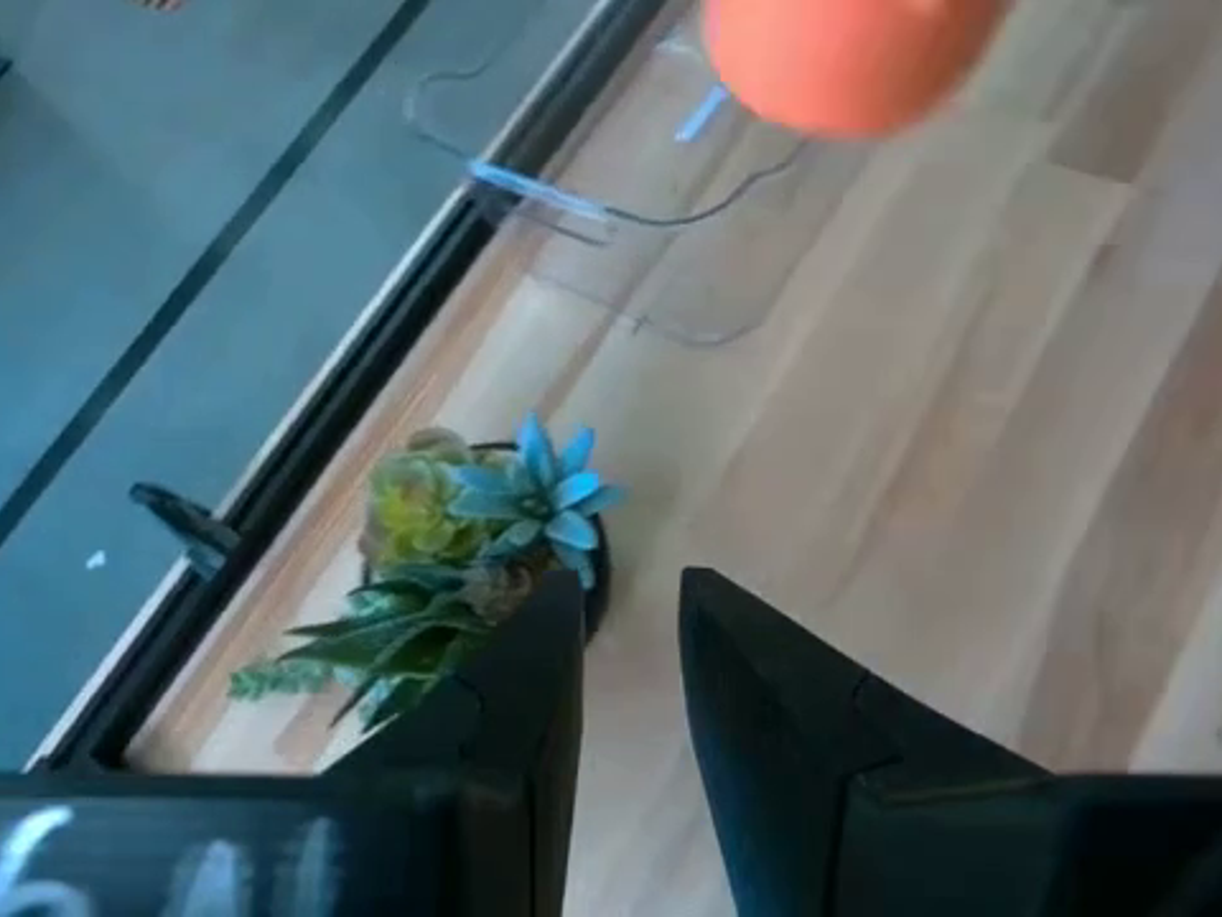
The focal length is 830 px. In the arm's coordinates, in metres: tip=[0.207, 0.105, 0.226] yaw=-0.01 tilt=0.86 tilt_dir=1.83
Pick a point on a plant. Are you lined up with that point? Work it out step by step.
Plant: at (469, 533)
Going straight down, the gripper lands at: (782, 788)
Error right in the picture ~ -0.096 m
Error up in the picture ~ 0.083 m
Picture right, in the arm's axes = (cos(yaw), sin(yaw)) = (cos(-0.01), sin(-0.01)) = (1.000, -0.010)
Picture up, in the arm's axes = (-sin(yaw), cos(yaw)) = (0.010, 1.000)
Move = error right * picture right + error up * picture up = -0.096 * (1.000, -0.010) + 0.083 * (0.010, 1.000) = (-0.095, 0.084) m
Goal = tip + move = (0.207, 0.105) + (-0.095, 0.084) = (0.112, 0.189) m
Length of the move = sqrt((-0.095)**2 + 0.084**2) = 0.127 m
Lined up (within 0.02 m)? 0.127 >= 0.02, so no
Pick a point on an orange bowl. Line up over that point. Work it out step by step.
Orange bowl: at (851, 52)
Going straight down, the gripper lands at: (782, 788)
Error right in the picture ~ 0.050 m
Error up in the picture ~ 0.154 m
Picture right, in the arm's axes = (cos(yaw), sin(yaw)) = (cos(-0.01), sin(-0.01)) = (1.000, -0.010)
Picture up, in the arm's axes = (-sin(yaw), cos(yaw)) = (0.010, 1.000)
Move = error right * picture right + error up * picture up = 0.050 * (1.000, -0.010) + 0.154 * (0.010, 1.000) = (0.052, 0.153) m
Goal = tip + move = (0.207, 0.105) + (0.052, 0.153) = (0.259, 0.258) m
Length of the move = sqrt(0.052**2 + 0.153**2) = 0.162 m
Already lined up (within 0.02 m)? 0.162 >= 0.02, so no
